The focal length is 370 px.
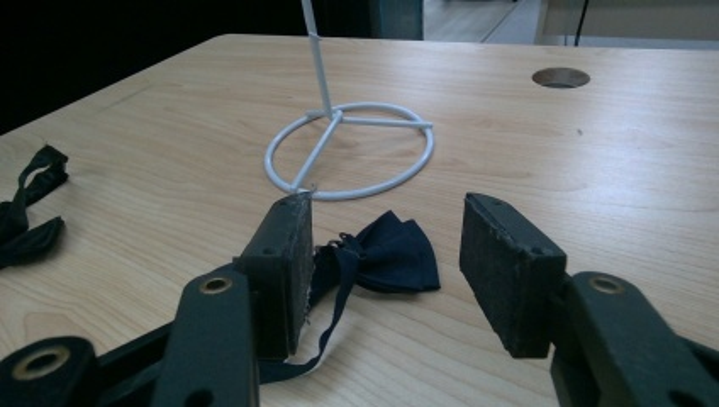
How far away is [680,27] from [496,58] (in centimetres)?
117.4

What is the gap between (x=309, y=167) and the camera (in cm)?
26.4

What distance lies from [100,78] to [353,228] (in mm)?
1188

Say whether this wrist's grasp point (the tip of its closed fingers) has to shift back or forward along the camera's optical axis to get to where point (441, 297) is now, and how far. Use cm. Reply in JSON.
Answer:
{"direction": "forward", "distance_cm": 7.4}

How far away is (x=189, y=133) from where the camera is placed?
36.4 cm

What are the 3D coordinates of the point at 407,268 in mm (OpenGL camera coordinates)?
(26, -35, -194)

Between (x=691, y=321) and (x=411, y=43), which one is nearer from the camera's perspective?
(x=691, y=321)

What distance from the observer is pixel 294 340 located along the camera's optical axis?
0.077 meters

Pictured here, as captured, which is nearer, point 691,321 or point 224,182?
point 691,321

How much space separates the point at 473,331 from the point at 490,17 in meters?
2.878

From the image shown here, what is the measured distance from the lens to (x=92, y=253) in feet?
0.808

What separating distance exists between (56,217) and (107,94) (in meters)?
0.302

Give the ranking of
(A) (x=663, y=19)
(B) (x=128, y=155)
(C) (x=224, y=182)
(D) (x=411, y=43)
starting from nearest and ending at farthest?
1. (C) (x=224, y=182)
2. (B) (x=128, y=155)
3. (D) (x=411, y=43)
4. (A) (x=663, y=19)

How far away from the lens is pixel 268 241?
0.077 metres

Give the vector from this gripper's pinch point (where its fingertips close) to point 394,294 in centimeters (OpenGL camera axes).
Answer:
(1.0, -4.1, -7.9)

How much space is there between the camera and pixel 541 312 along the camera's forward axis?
73mm

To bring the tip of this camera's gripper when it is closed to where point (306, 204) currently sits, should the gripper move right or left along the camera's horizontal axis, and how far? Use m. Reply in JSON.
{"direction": "left", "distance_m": 0.023}

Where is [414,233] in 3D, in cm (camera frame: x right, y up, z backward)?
(3.2, -1.7, -20.9)

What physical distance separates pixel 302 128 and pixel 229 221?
125 mm

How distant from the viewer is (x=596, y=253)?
19.3 centimetres

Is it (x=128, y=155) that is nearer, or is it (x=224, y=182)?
(x=224, y=182)

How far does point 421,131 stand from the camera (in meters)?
0.306

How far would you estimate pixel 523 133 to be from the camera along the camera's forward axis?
28.6 cm

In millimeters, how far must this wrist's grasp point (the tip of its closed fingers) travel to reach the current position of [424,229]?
115

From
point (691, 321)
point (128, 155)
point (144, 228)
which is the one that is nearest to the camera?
point (691, 321)

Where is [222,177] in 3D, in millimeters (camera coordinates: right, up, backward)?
(-109, 21, -296)

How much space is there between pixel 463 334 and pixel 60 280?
0.803 feet
